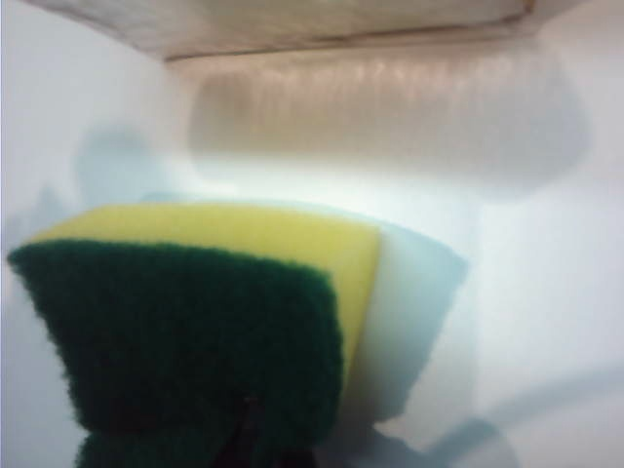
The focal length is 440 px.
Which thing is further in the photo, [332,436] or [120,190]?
[120,190]

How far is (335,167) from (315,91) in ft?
0.057

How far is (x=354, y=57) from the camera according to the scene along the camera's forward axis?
0.296 ft

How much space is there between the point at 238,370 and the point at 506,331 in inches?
1.98

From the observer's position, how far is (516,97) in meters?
0.074

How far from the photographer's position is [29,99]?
17.3 centimetres

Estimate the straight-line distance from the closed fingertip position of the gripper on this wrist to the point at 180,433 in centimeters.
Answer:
2.2

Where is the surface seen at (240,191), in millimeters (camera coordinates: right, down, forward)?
(-19, -10, 111)

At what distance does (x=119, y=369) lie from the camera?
9.7cm

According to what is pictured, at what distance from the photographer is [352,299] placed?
80 millimetres

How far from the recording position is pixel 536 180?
0.072 m

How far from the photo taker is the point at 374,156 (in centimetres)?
8.9

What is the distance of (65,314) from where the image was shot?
3.75 inches

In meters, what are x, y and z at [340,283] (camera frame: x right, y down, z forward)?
(0.004, 0.009, 0.076)

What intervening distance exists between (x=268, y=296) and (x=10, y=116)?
16.8 cm

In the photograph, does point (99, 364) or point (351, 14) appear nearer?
point (351, 14)

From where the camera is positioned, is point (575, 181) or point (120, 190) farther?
point (120, 190)

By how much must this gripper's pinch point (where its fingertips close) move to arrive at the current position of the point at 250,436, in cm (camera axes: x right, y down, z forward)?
(-0.4, 0.1, -1.3)

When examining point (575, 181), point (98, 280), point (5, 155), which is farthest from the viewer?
point (5, 155)

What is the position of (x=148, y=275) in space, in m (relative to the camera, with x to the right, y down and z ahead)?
(-0.033, 0.008, 0.087)

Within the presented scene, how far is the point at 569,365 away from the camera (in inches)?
2.79

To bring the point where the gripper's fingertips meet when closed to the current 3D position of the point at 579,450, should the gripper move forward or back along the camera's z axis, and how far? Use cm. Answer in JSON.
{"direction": "back", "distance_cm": 2.5}

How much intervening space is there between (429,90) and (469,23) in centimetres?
1.4

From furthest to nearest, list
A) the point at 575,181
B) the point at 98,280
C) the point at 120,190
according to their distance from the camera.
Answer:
the point at 120,190, the point at 98,280, the point at 575,181

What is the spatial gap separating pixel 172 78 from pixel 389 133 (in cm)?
7.0

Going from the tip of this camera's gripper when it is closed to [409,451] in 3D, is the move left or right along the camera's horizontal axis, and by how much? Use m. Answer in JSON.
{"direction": "right", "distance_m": 0.027}

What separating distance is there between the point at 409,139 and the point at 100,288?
6.9 centimetres
